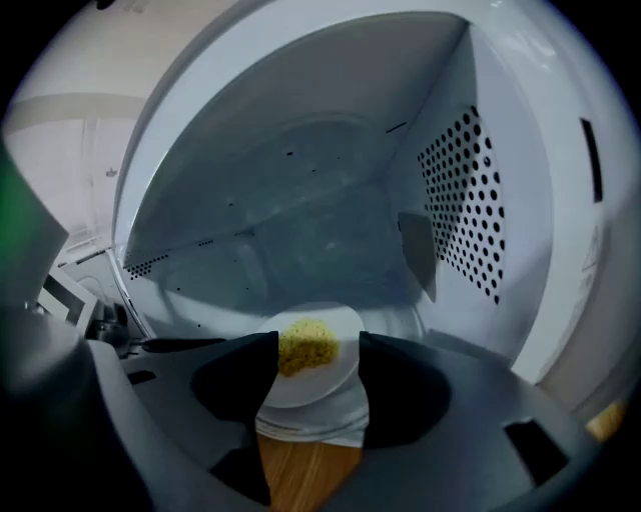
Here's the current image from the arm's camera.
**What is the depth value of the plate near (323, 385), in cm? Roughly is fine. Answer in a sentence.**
The camera sees the plate near (323, 385) at a depth of 11 centimetres.

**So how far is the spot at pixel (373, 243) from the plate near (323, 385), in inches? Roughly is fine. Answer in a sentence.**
In the real scene, the spot at pixel (373, 243) and the plate near (323, 385) are separated by 9 inches, point to point.

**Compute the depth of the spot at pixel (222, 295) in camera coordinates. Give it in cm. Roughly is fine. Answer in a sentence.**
The spot at pixel (222, 295) appears at a camera distance of 25 centimetres.

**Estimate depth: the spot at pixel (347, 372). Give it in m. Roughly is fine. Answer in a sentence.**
Looking through the camera, the spot at pixel (347, 372) is about 0.11 metres away.

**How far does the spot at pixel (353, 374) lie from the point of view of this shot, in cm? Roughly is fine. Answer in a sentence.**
From the viewpoint of this photo, the spot at pixel (353, 374) is 11 centimetres away.

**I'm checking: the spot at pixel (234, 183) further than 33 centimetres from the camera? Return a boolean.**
False

